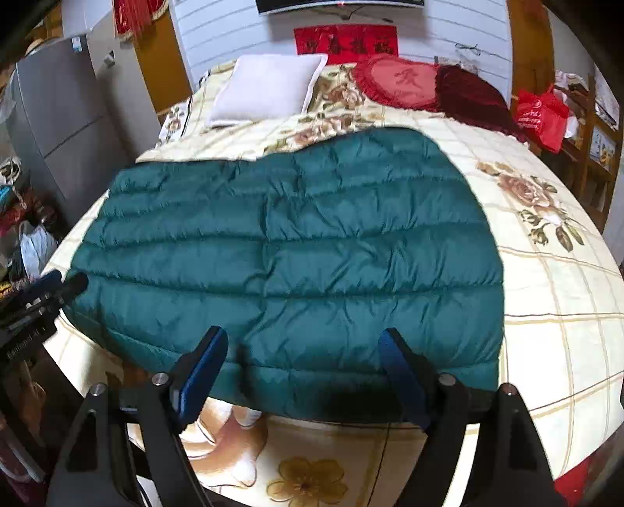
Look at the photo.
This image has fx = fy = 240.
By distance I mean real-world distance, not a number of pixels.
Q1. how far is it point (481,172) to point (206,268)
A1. 0.485 meters

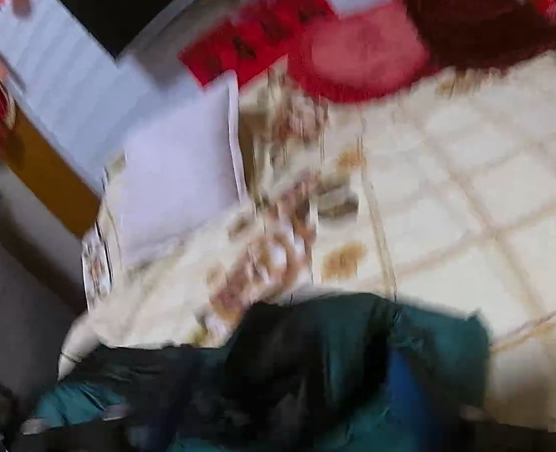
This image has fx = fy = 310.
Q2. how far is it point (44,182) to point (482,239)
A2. 1.540 meters

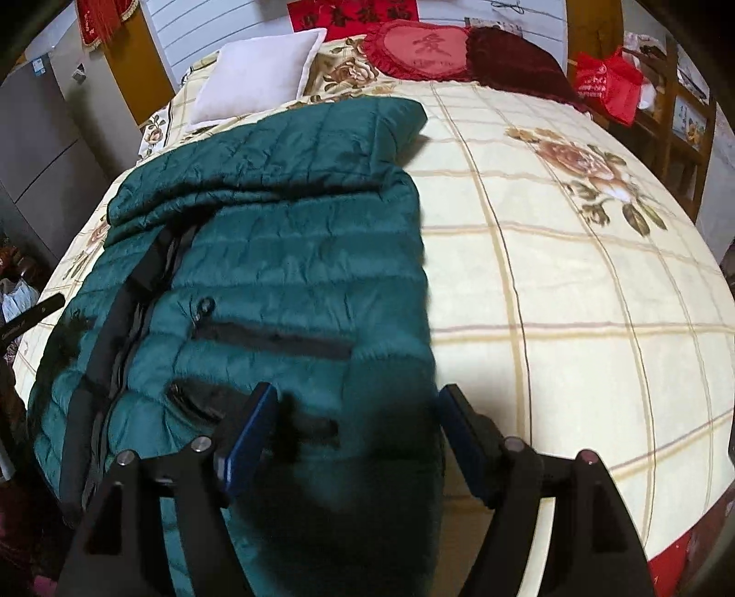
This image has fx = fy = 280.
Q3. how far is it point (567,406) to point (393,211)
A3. 0.176 meters

